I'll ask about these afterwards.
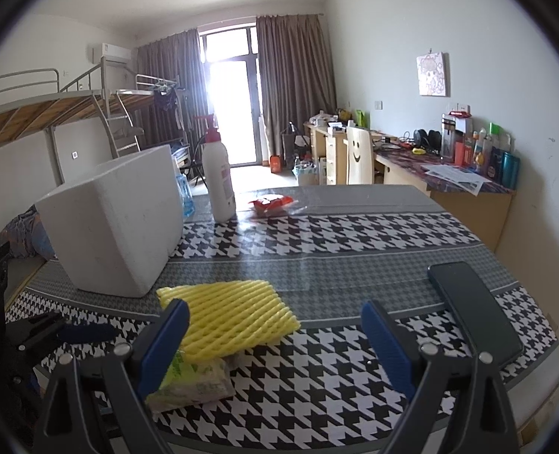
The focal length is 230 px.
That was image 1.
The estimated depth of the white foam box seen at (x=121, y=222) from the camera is 206 millimetres.
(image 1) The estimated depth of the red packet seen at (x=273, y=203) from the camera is 412 millimetres.
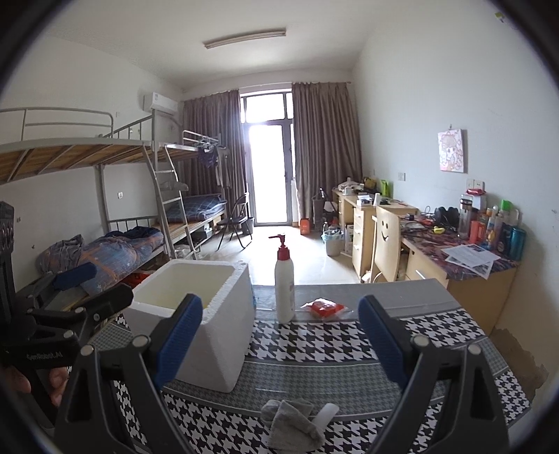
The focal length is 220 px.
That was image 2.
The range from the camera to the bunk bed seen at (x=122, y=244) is 1277 millimetres.
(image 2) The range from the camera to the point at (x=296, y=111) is 3339 millimetres.
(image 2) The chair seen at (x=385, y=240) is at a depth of 1159 millimetres.
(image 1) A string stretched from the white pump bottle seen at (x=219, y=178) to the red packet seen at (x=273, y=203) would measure 107 millimetres.
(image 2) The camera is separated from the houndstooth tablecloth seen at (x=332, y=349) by 362 millimetres.
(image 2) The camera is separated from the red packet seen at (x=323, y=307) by 460 millimetres.
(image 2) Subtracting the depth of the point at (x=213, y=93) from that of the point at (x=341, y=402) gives -3091 millimetres.
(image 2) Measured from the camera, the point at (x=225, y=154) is 3526 millimetres away.
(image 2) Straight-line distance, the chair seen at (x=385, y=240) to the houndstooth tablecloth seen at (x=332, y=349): 974 millimetres.
